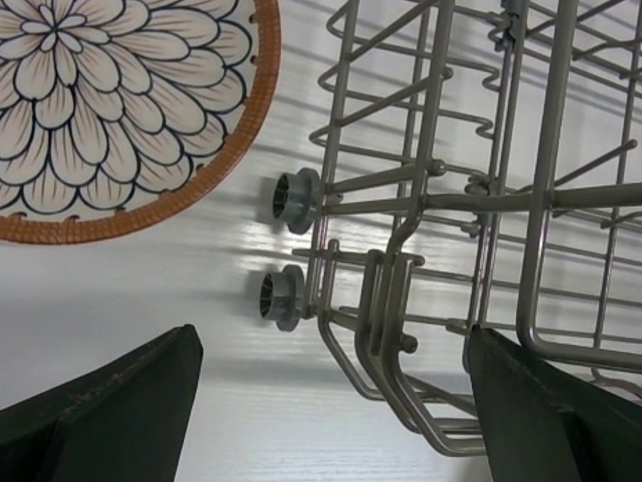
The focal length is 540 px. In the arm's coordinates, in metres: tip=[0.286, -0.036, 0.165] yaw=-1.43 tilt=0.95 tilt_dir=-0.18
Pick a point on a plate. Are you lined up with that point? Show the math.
Plate: pixel (93, 76)
Where the gripper would land if it went straight down: (221, 311)
Gap right in the image ~ -0.063 m
Gap up in the image ~ 0.117 m
Image right, in the arm's axes = (cos(yaw), sin(yaw)) = (cos(-1.43), sin(-1.43)) = (0.140, -0.990)
Image up, in the arm's axes = (-sin(yaw), cos(yaw)) = (0.990, 0.140)
Move = gap right * image right + gap up * image up = -0.063 * (0.140, -0.990) + 0.117 * (0.990, 0.140) = (0.107, 0.079) m
Goal = tip + move = (0.286, -0.036) + (0.107, 0.079) = (0.393, 0.043) m
Distance to move = sqrt(0.107**2 + 0.079**2) = 0.133 m
Lined up (within 0.02 m)? 0.133 >= 0.02, so no
